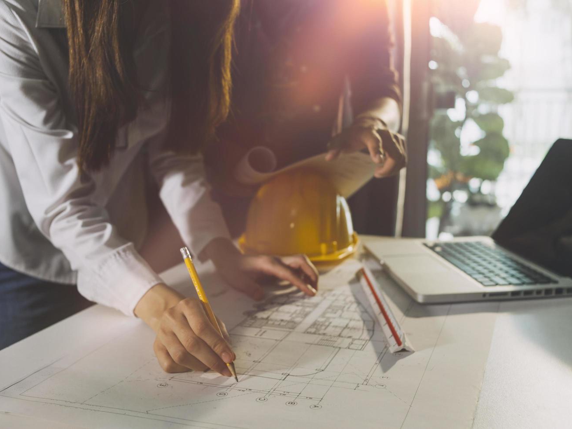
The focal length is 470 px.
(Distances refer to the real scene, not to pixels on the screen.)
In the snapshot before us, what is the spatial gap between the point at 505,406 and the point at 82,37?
644 mm

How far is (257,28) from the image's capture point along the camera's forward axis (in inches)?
37.9

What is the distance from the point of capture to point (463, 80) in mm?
1955

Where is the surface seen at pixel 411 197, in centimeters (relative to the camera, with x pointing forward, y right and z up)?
(185, 50, 7)

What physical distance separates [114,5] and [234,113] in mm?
382

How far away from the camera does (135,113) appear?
0.73 meters

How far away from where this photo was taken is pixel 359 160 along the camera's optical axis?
880 mm

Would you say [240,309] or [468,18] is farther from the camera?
[468,18]

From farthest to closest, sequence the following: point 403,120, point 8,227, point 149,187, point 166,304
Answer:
point 403,120, point 149,187, point 8,227, point 166,304

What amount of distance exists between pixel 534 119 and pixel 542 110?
6 cm

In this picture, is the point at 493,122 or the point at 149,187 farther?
the point at 493,122

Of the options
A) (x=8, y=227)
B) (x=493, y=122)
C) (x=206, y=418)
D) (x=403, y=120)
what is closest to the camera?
(x=206, y=418)

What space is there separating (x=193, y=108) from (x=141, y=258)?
0.93ft

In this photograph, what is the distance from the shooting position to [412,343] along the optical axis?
577 mm

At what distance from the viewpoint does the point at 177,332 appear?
0.53m

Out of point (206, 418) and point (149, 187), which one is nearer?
point (206, 418)

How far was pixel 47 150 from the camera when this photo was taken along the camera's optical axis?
656 mm

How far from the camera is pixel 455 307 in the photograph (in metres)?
0.69

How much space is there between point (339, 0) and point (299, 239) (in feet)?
2.08

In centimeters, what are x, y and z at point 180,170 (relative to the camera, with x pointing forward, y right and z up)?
(91, -21, 8)

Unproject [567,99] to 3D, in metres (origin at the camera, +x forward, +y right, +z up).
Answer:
(2.01, 1.22, 0.50)

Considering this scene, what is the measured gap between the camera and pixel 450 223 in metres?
2.23

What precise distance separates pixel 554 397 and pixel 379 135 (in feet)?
1.75
